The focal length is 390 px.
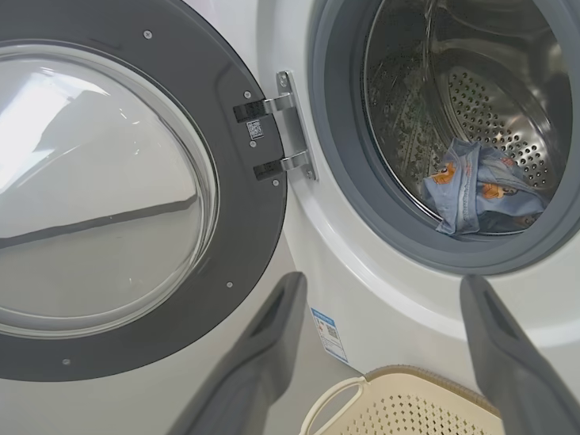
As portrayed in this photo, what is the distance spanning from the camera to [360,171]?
1.682ft

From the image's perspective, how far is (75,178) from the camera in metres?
0.448

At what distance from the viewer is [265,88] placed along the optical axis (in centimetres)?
53.0

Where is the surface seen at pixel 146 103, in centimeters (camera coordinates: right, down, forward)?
(-14.5, -11.6, 44.9)

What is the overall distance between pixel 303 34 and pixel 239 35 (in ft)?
0.343

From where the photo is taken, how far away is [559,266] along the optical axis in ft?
1.010

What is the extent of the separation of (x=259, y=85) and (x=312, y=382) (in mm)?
536

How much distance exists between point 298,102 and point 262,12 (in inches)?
4.08

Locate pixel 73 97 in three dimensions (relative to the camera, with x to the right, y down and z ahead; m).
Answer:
(-0.206, -0.114, 0.431)

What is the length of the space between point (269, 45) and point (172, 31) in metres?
0.110

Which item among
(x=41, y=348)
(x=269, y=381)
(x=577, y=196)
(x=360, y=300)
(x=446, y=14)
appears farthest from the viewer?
(x=446, y=14)

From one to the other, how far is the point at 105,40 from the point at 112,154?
0.112 m

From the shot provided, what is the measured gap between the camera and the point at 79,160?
0.445 metres

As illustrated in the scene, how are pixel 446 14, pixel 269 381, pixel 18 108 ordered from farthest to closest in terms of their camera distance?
pixel 446 14 → pixel 18 108 → pixel 269 381

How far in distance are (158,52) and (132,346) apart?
1.151 feet

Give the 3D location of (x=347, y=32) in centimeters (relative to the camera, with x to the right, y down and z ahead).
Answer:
(6.3, -20.3, 44.4)

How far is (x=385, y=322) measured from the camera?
54.2cm

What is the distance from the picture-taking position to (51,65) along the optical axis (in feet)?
1.395

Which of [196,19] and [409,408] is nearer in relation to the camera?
[196,19]

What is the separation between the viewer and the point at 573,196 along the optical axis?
0.893ft

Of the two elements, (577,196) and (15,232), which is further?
(15,232)

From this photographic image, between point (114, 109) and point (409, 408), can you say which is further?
point (409, 408)

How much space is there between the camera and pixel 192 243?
0.517 m
